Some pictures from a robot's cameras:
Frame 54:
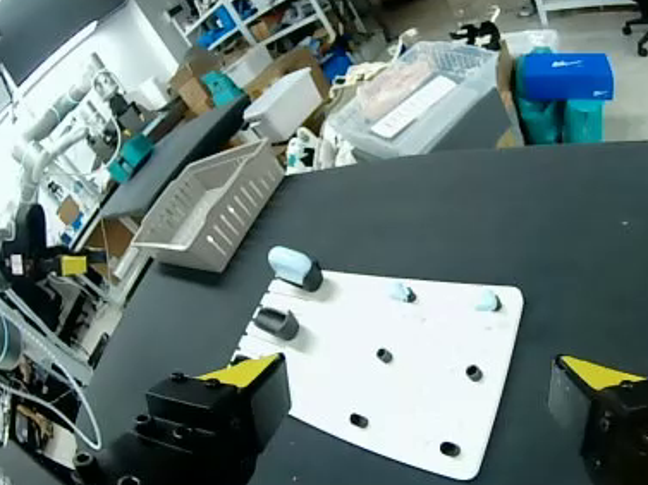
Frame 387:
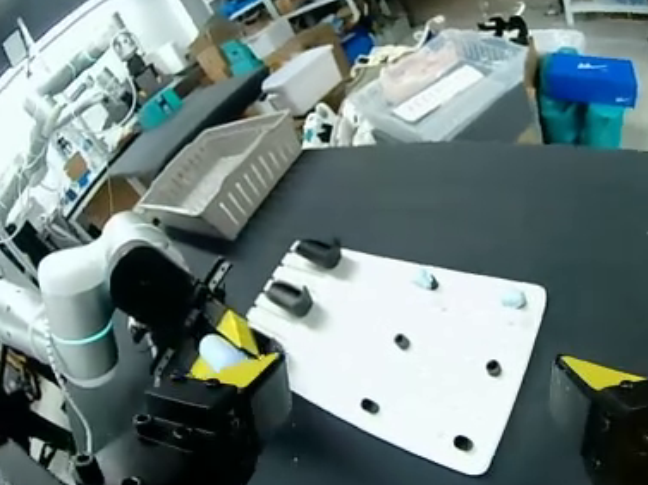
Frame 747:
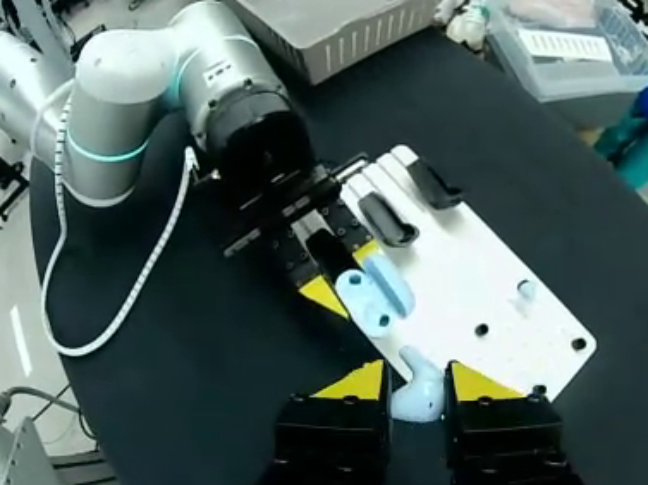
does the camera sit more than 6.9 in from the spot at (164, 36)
Yes.
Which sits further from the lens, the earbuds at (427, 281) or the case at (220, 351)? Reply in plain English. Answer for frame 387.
Ranking the case at (220, 351) and the earbuds at (427, 281) by depth, the farther comes out as the earbuds.
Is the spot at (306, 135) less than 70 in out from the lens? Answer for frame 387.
Yes.
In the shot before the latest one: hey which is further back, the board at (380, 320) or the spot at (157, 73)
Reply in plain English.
Out of the board at (380, 320) and the spot at (157, 73), the one further from the camera is the spot at (157, 73).
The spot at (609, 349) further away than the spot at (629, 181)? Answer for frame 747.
No.
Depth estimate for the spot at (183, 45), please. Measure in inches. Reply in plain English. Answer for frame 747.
Looking through the camera, the spot at (183, 45) is about 11.8 in away.
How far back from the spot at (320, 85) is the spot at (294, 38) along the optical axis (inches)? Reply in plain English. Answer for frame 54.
From the camera, the spot at (294, 38) is more distant than the spot at (320, 85) by 29.3 in.
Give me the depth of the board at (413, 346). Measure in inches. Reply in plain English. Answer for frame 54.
The camera's distance to the board at (413, 346) comes out to 11.3 in.
